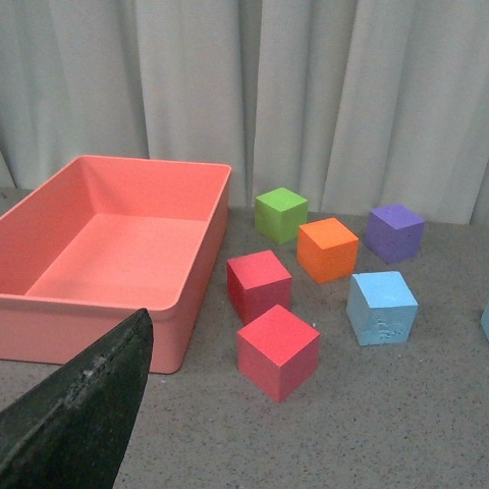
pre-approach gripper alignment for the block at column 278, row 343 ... 0.01 meters to the left, then 0.21 meters down
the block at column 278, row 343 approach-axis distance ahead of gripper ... 0.21 meters
